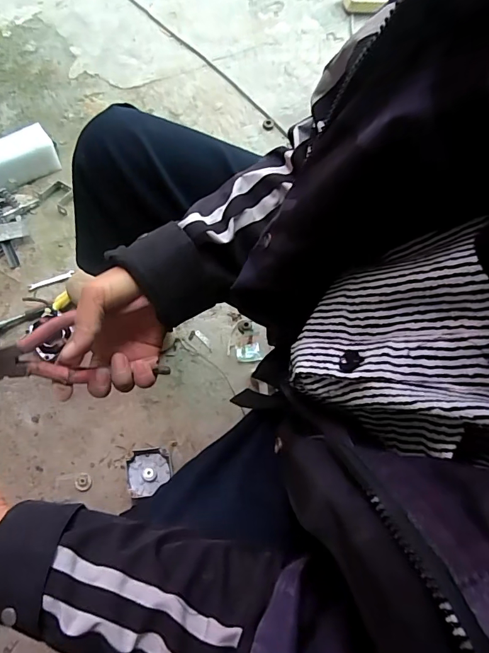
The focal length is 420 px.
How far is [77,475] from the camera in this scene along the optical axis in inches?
28.35

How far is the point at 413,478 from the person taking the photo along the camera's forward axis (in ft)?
0.641

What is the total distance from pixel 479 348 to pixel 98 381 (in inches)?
10.47

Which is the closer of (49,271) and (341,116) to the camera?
(341,116)

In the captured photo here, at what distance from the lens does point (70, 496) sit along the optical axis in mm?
710

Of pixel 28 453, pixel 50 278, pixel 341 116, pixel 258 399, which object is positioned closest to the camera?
pixel 341 116

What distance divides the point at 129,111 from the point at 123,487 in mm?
610

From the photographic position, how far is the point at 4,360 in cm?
32.6

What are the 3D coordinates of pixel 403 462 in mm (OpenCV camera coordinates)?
(64, 60, 207)

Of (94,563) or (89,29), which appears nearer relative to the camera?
(94,563)

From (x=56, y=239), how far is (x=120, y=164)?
0.514 meters

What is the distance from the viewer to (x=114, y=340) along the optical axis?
1.196 feet

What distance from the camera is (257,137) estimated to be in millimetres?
1100

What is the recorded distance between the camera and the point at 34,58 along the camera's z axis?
102.3cm

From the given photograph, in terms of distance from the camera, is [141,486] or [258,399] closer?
[258,399]

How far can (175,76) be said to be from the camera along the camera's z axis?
3.632ft

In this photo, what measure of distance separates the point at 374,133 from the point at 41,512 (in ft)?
1.024

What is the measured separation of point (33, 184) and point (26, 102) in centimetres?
25.0

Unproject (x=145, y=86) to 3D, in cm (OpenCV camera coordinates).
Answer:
(-28.0, -63.8, 107.7)

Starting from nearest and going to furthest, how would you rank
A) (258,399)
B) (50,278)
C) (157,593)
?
1. (157,593)
2. (258,399)
3. (50,278)

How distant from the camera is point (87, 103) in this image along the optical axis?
1.031m

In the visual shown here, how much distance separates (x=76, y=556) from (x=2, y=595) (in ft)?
0.172

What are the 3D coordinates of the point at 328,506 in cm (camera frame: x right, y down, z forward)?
(3.2, 7.8, 19.8)
